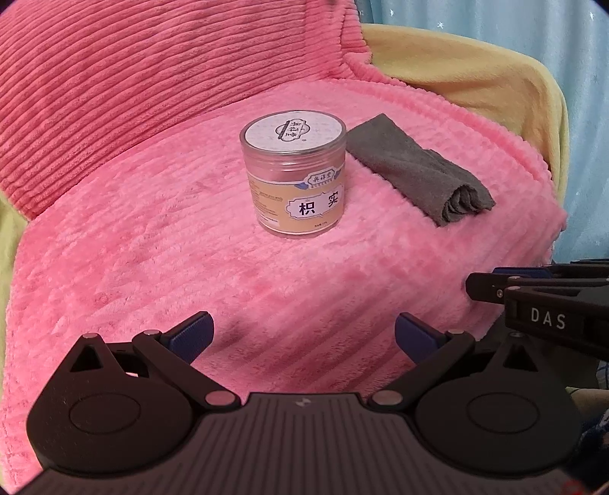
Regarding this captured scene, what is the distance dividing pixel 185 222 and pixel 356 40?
57.7cm

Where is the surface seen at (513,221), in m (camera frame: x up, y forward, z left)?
(0.030, 0.233, -0.211)

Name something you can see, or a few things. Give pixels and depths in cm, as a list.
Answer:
- pink ribbed plush blanket [152, 266]: 22.8 cm

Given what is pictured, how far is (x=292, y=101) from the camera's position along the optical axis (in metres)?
0.480

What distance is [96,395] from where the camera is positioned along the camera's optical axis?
5.0 centimetres

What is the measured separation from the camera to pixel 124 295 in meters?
0.206

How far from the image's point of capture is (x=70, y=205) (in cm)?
32.6

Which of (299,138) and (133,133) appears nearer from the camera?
(299,138)

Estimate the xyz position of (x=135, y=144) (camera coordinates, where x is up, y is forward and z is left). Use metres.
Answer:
(0.195, 0.421, 0.313)

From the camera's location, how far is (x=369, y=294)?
0.194 m

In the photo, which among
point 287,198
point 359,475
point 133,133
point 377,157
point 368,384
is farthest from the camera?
point 133,133

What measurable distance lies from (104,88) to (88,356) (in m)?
0.476

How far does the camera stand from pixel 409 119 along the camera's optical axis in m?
0.403

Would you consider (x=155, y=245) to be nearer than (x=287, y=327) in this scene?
No

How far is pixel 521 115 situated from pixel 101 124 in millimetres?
765

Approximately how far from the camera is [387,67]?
542 millimetres

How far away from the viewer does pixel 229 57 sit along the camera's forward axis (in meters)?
0.424

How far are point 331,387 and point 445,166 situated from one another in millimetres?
229
